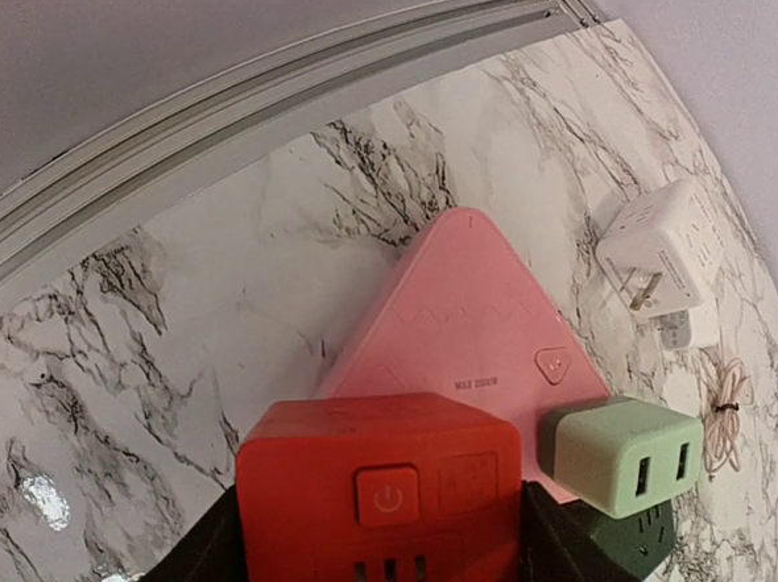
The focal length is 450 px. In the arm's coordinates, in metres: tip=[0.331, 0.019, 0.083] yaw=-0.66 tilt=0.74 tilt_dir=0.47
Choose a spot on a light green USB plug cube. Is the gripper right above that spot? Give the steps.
Light green USB plug cube: pixel (627, 453)
Where the gripper would land: (385, 510)
Gap right in the image ≈ 0.068 m
Gap up in the image ≈ 0.006 m
Image right, in the arm's axes = (cos(yaw), sin(yaw)) = (cos(-0.66), sin(-0.66)) = (0.790, -0.613)
Image up, in the arm's axes = (-sin(yaw), cos(yaw)) = (0.613, 0.790)
Move = gap right × image right + gap up × image up = 0.068 × (0.790, -0.613) + 0.006 × (0.613, 0.790) = (0.057, -0.037) m
Goal = tip + move = (0.331, 0.019) + (0.057, -0.037) = (0.388, -0.018) m
Distance to move = √(0.057² + (-0.037)²) = 0.068 m
Lined up (within 0.02 m)? 0.068 ≥ 0.02, so no
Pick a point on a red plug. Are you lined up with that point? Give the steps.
Red plug: pixel (392, 490)
Where the gripper would land: (385, 510)
Gap right in the image ≈ -0.005 m
Gap up in the image ≈ 0.009 m
Image right, in the arm's axes = (cos(yaw), sin(yaw)) = (cos(-0.66), sin(-0.66)) = (0.790, -0.613)
Image up, in the arm's axes = (-sin(yaw), cos(yaw)) = (0.613, 0.790)
Move = gap right × image right + gap up × image up = -0.005 × (0.790, -0.613) + 0.009 × (0.613, 0.790) = (0.002, 0.010) m
Goal = tip + move = (0.331, 0.019) + (0.002, 0.010) = (0.333, 0.029) m
Distance to move = √(0.002² + 0.010²) = 0.010 m
Lined up (within 0.02 m)? 0.010 < 0.02, so yes
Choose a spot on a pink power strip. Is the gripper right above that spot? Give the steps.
Pink power strip: pixel (462, 325)
Where the gripper would land: (385, 510)
Gap right in the image ≈ 0.040 m
Gap up in the image ≈ 0.048 m
Image right, in the arm's axes = (cos(yaw), sin(yaw)) = (cos(-0.66), sin(-0.66)) = (0.790, -0.613)
Image up, in the arm's axes = (-sin(yaw), cos(yaw)) = (0.613, 0.790)
Move = gap right × image right + gap up × image up = 0.040 × (0.790, -0.613) + 0.048 × (0.613, 0.790) = (0.061, 0.013) m
Goal = tip + move = (0.331, 0.019) + (0.061, 0.013) = (0.392, 0.032) m
Distance to move = √(0.061² + 0.013²) = 0.062 m
Lined up (within 0.02 m)? 0.062 ≥ 0.02, so no
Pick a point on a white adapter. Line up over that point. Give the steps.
White adapter: pixel (661, 249)
Where the gripper would land: (385, 510)
Gap right in the image ≈ 0.170 m
Gap up in the image ≈ 0.089 m
Image right, in the arm's axes = (cos(yaw), sin(yaw)) = (cos(-0.66), sin(-0.66)) = (0.790, -0.613)
Image up, in the arm's axes = (-sin(yaw), cos(yaw)) = (0.613, 0.790)
Move = gap right × image right + gap up × image up = 0.170 × (0.790, -0.613) + 0.089 × (0.613, 0.790) = (0.189, -0.034) m
Goal = tip + move = (0.331, 0.019) + (0.189, -0.034) = (0.520, -0.015) m
Distance to move = √(0.189² + (-0.034)²) = 0.192 m
Lined up to begin with (within 0.02 m)? 0.192 ≥ 0.02, so no
